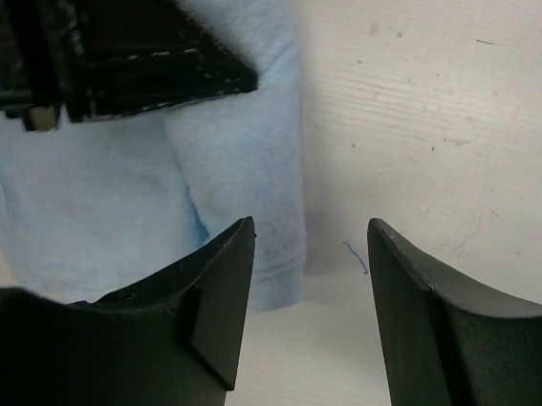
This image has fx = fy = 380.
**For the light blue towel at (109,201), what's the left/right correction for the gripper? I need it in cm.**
12.6 cm left

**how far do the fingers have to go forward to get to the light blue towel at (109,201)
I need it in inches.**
2.3 in

